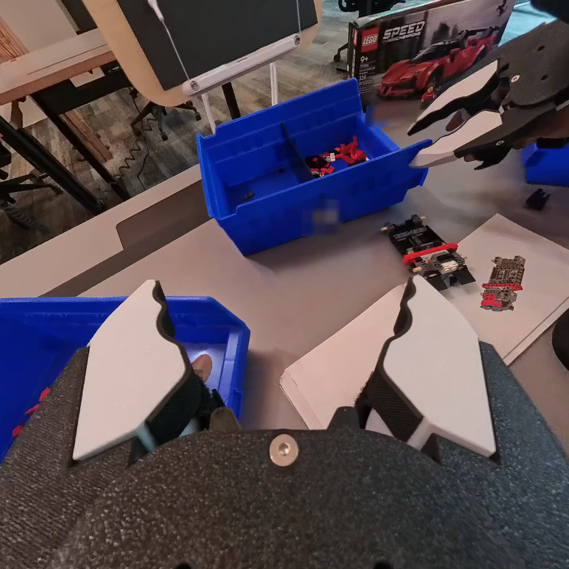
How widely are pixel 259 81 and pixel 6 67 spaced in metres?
2.06

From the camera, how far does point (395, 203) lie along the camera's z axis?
365 mm

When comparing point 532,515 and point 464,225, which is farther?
point 464,225

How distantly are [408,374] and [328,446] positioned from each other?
0.03 m

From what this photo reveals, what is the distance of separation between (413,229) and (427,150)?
0.10 m

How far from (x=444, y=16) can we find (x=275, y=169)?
389 mm

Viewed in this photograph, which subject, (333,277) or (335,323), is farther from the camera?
(333,277)

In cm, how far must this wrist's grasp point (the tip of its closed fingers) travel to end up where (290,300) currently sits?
18.1

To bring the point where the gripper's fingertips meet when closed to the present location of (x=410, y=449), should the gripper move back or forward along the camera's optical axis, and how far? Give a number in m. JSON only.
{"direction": "back", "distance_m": 0.095}

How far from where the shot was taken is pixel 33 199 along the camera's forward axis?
2.02m

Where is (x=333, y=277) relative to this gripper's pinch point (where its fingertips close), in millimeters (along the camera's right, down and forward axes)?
(68, 0, 185)

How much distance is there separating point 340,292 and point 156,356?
267 millimetres

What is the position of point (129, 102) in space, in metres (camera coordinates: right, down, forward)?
(-1.836, -2.152, 2.831)

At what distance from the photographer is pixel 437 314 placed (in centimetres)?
9.0

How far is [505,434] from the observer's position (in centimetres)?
5.5

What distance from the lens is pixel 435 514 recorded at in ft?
0.14

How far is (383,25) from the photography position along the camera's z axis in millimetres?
429

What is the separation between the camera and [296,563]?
0.04 m

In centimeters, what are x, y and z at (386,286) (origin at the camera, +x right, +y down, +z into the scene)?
(13.2, 0.2, 30.9)

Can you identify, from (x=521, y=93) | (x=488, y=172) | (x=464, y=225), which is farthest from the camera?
(x=488, y=172)

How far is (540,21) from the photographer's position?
2.05 meters

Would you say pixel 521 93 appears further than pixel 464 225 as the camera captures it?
No

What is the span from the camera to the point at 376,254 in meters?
0.34

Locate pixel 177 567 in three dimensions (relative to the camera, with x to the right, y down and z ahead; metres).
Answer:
(-0.016, 0.044, 0.037)

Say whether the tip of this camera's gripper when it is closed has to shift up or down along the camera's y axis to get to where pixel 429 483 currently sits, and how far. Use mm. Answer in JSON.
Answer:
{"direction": "down", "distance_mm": 46}

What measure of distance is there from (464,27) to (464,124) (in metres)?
0.38

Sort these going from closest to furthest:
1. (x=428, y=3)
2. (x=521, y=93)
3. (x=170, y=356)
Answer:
1. (x=170, y=356)
2. (x=521, y=93)
3. (x=428, y=3)
